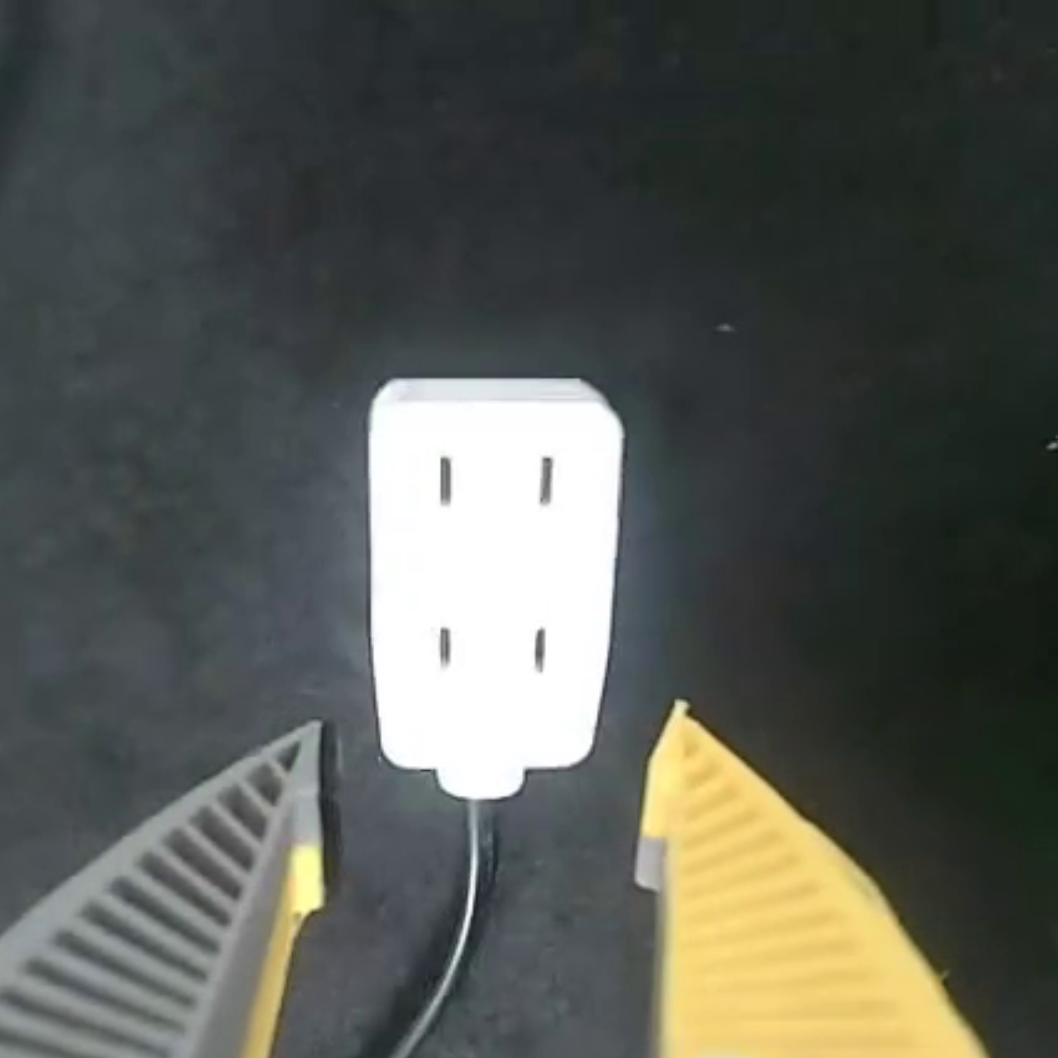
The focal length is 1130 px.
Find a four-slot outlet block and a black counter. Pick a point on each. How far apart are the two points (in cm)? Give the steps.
Four-slot outlet block: at (496, 573), depth ≈ 13.5 cm
Black counter: at (919, 299), depth ≈ 14.2 cm
Difference across the image ≈ 6.4 cm
Depth difference = 14.2 - 13.5 = 0.7 cm
Straight-line distance = sqrt(difference across the image^2 + depth difference^2) = sqrt(6.4^2 + 0.7^2) = 6.4 cm
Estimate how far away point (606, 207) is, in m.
0.14
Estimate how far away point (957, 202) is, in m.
0.14
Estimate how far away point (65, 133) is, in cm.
14.0
